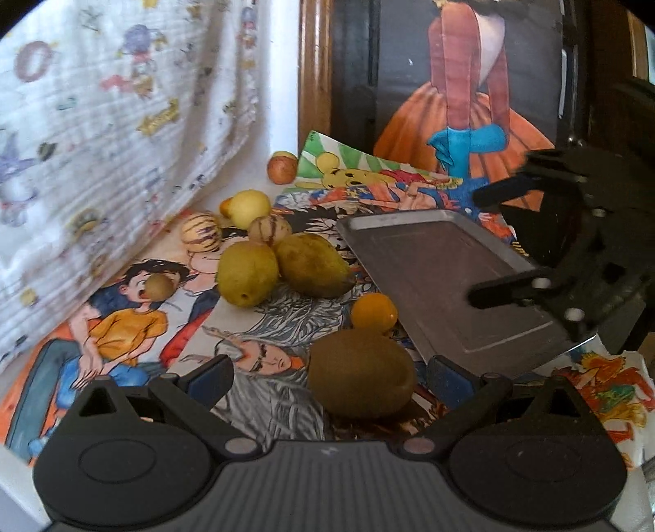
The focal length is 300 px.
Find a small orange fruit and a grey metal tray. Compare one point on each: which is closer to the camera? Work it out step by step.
Small orange fruit: pixel (373, 311), depth ≈ 22.4 cm
Grey metal tray: pixel (421, 257), depth ≈ 34.1 cm
Compare the depths: 22.4 < 34.1
Closer to the camera: small orange fruit
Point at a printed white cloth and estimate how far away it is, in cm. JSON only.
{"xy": [126, 104], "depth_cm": 20.0}
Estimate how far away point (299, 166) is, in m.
0.633
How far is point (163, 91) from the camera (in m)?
0.242
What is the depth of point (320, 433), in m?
0.157
